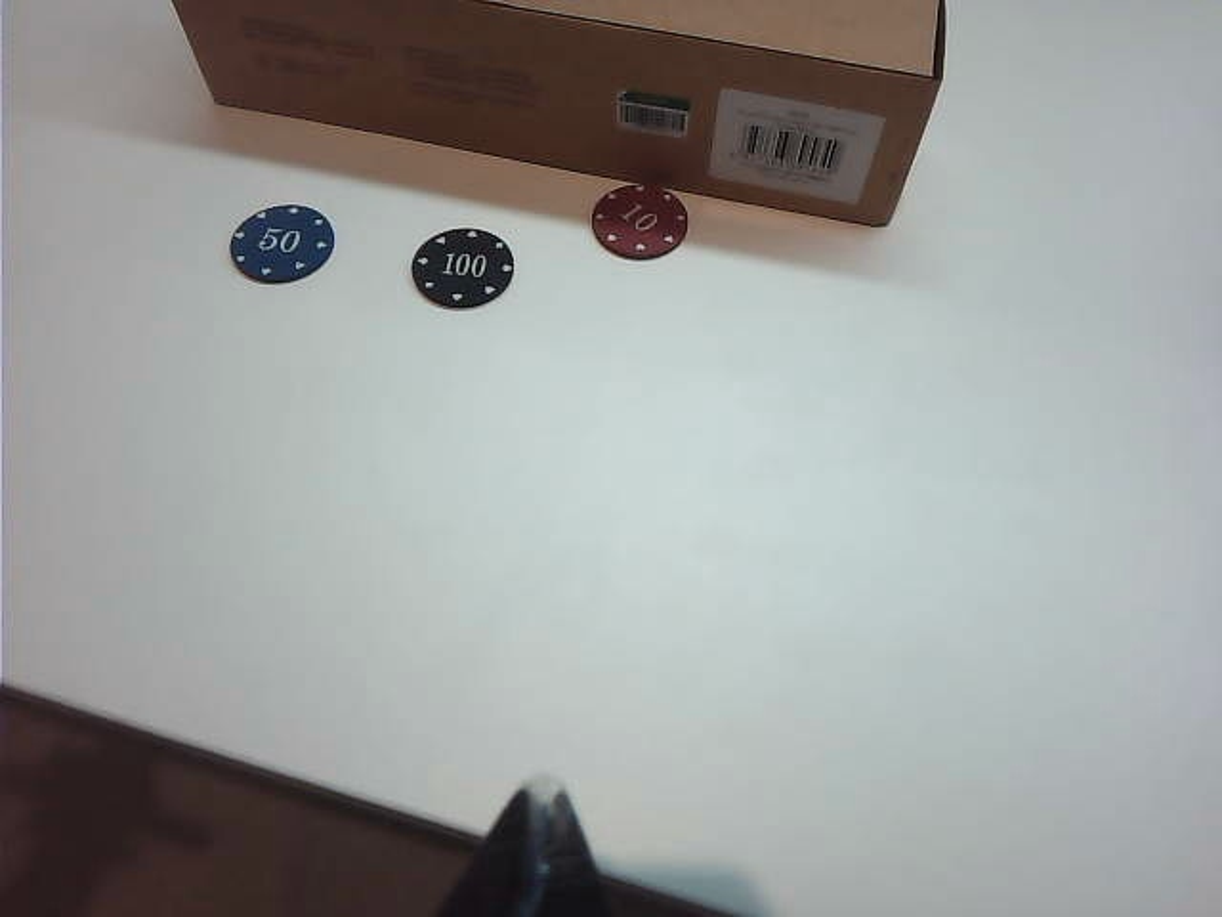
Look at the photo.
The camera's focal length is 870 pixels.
depth to the white table at <800, 553>: 27.6 cm
the red chip at <638, 220> est. width: 3.7 cm
grip width for the blue chip at <283, 241>: 3.9 cm
the black chip at <464, 268> width, estimated: 3.8 cm
